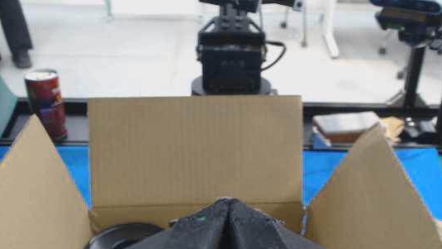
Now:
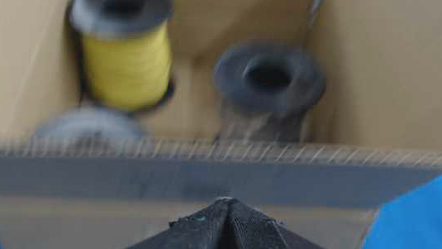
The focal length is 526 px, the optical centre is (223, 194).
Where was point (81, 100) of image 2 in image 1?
out of view
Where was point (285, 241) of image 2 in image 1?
on the gripper
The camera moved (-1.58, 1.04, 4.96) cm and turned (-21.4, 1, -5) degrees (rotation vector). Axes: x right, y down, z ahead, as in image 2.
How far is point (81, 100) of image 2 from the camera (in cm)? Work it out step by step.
Same point in image 1: out of view, so can't triangulate
Depth ≈ 45.6 cm
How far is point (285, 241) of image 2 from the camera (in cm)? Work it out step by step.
Same point in image 1: it moves with the camera, so can't triangulate
Depth ≈ 10.7 cm
